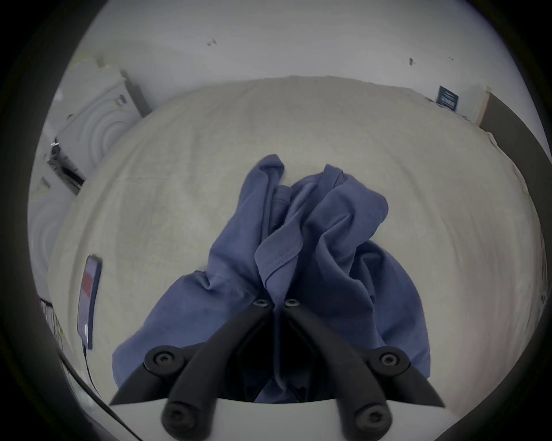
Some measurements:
- From the camera, how far is the shirt @ (312, 238)?
- about 0.13 m
- Need the camera-distance difference: the surface at (146, 136) minus the surface at (178, 306).
- about 0.26 m
- Please tell me whether the surface at (160, 286) or the surface at (202, 103) is farther from the camera.
- the surface at (202, 103)
